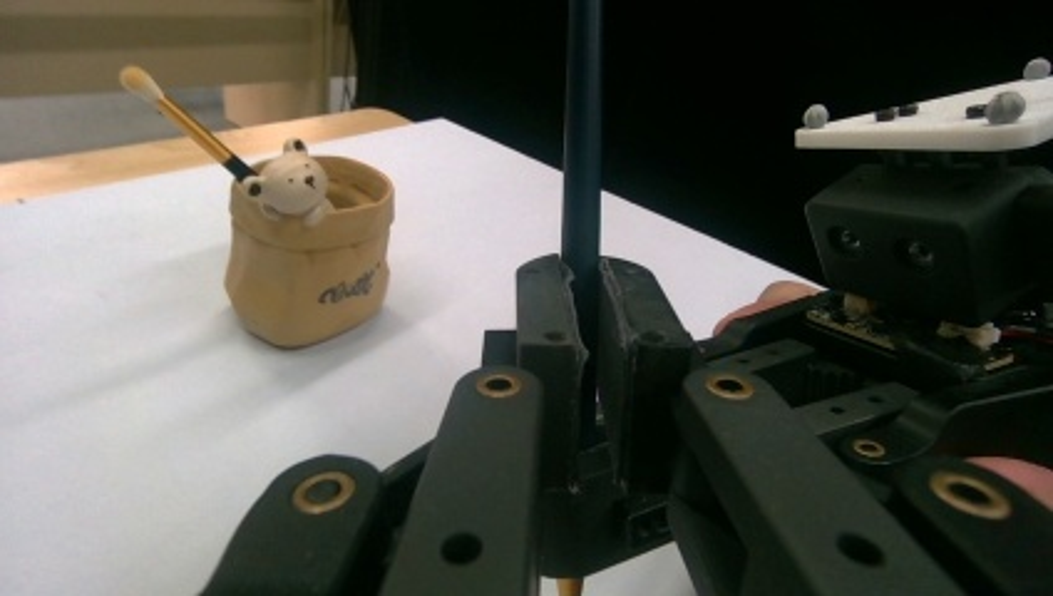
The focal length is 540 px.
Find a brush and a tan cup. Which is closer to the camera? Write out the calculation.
Brush: pixel (137, 80), depth ≈ 21.3 cm
Tan cup: pixel (309, 274), depth ≈ 25.8 cm
Comparison: 21.3 < 25.8
Answer: brush
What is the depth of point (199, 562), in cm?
18.8
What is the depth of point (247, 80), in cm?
160.8
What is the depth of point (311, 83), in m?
1.775
